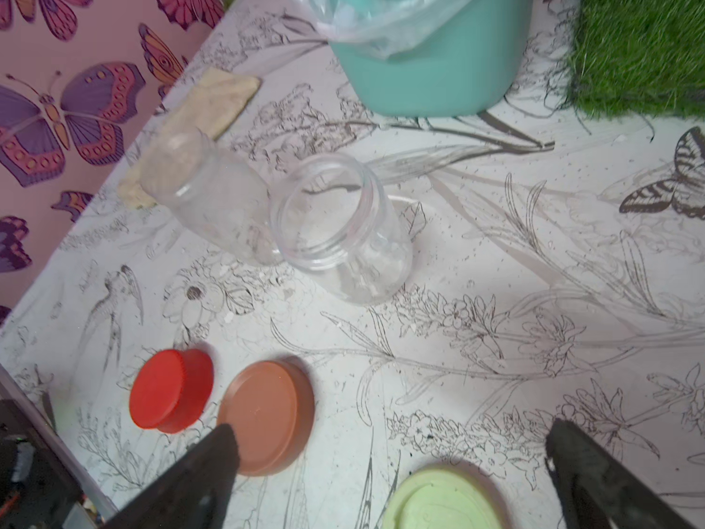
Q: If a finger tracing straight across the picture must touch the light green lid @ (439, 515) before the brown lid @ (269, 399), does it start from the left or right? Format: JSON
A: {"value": "right"}
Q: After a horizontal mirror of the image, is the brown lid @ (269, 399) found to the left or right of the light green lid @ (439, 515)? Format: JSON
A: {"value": "right"}
